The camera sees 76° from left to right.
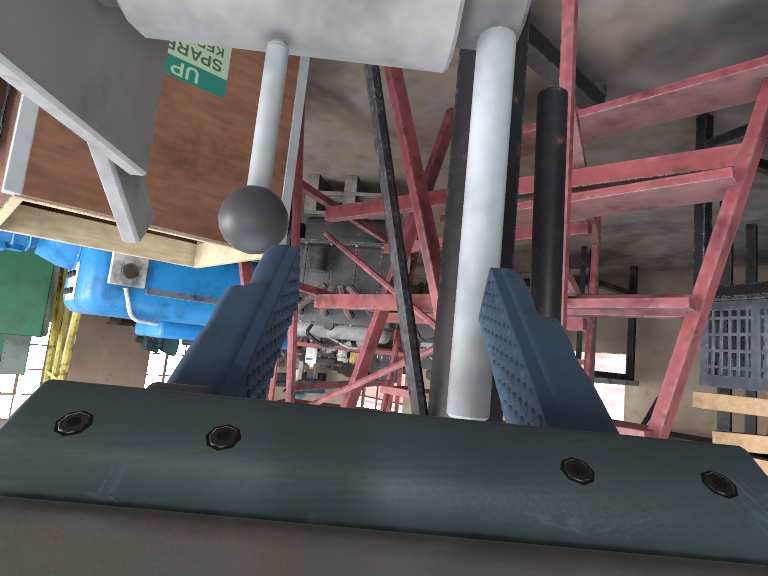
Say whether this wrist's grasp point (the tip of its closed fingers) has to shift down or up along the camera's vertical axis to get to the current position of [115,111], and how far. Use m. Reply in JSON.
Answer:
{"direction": "up", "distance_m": 0.091}

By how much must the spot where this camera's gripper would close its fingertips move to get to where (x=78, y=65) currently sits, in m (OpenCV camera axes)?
(-0.142, -0.100, 0.060)

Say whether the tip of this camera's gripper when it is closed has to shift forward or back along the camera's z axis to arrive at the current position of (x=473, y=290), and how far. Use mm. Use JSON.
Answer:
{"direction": "forward", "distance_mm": 43}

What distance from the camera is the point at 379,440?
72 mm

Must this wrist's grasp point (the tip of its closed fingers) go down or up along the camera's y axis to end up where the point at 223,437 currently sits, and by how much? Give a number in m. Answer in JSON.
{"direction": "down", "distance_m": 0.022}

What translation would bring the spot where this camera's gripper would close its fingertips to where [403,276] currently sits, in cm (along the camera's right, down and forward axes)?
(2.6, -1.5, 56.6)

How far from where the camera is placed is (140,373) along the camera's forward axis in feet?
27.065

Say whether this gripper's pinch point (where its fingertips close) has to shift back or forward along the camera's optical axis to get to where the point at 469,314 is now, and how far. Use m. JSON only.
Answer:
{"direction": "forward", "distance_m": 0.042}

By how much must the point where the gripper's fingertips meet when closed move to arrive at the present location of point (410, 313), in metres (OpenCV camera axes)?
(0.036, 0.039, 0.562)

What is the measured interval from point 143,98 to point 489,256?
222mm

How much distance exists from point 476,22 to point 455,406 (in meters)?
0.169

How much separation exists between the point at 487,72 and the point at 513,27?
0.024 metres

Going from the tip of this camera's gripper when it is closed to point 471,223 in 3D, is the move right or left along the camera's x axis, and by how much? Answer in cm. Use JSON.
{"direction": "right", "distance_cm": 3.5}

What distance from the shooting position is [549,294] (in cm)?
77.5

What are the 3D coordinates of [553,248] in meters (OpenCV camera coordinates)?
(0.268, -0.063, 0.781)

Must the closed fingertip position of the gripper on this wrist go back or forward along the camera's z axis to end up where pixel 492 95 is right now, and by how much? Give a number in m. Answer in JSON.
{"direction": "forward", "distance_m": 0.054}

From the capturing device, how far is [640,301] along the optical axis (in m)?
1.151

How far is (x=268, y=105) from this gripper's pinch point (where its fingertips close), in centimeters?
10.9

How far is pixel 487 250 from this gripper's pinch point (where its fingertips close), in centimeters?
6.2

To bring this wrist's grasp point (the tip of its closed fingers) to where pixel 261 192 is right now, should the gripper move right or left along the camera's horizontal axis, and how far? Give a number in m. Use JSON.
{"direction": "left", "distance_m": 0.054}
